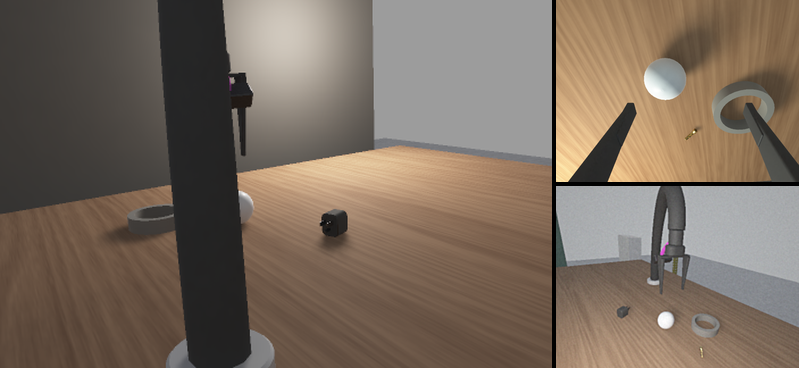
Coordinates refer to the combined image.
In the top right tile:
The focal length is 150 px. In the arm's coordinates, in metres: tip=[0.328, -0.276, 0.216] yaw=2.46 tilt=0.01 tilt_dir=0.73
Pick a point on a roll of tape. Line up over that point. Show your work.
Roll of tape: at (735, 93)
Spot straight below the gripper: (689, 54)
Offset right in the image ≈ 0.067 m
Offset up in the image ≈ -0.051 m
Image right, in the arm's axes = (cos(yaw), sin(yaw)) = (cos(2.46), sin(2.46)) = (-0.777, 0.630)
Image up, in the arm's axes = (-sin(yaw), cos(yaw)) = (-0.630, -0.777)
Move = offset right × image right + offset up × image up = 0.067 × (-0.777, 0.630) + (-0.051) × (-0.630, -0.777) = (-0.020, 0.082) m
New position = tip + move = (0.328, -0.276) + (-0.020, 0.082) = (0.308, -0.194) m
Distance to move = √((-0.020)² + 0.082²) = 0.084 m
Already lined up (within 0.02 m)? 0.084 ≥ 0.02, so no
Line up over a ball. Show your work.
Ball: at (665, 78)
Spot straight below the gripper: (689, 54)
Offset right in the image ≈ -0.029 m
Offset up in the image ≈ -0.011 m
Image right, in the arm's axes = (cos(yaw), sin(yaw)) = (cos(2.46), sin(2.46)) = (-0.777, 0.630)
Image up, in the arm's axes = (-sin(yaw), cos(yaw)) = (-0.630, -0.777)
Move = offset right × image right + offset up × image up = -0.029 × (-0.777, 0.630) + (-0.011) × (-0.630, -0.777) = (0.029, -0.010) m
New position = tip + move = (0.328, -0.276) + (0.029, -0.010) = (0.357, -0.286) m
Distance to move = √(0.029² + (-0.010)²) = 0.031 m
Already lined up (within 0.02 m)? 0.031 ≥ 0.02, so no
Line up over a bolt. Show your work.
Bolt: at (691, 134)
Spot straight below the gripper: (689, 54)
Offset right in the image ≈ 0.004 m
Offset up in the image ≈ -0.164 m
Image right, in the arm's axes = (cos(yaw), sin(yaw)) = (cos(2.46), sin(2.46)) = (-0.777, 0.630)
Image up, in the arm's axes = (-sin(yaw), cos(yaw)) = (-0.630, -0.777)
Move = offset right × image right + offset up × image up = 0.004 × (-0.777, 0.630) + (-0.164) × (-0.630, -0.777) = (0.100, 0.130) m
New position = tip + move = (0.328, -0.276) + (0.100, 0.130) = (0.428, -0.146) m
Distance to move = √(0.100² + 0.130²) = 0.164 m
Already lined up (within 0.02 m)? 0.164 ≥ 0.02, so no
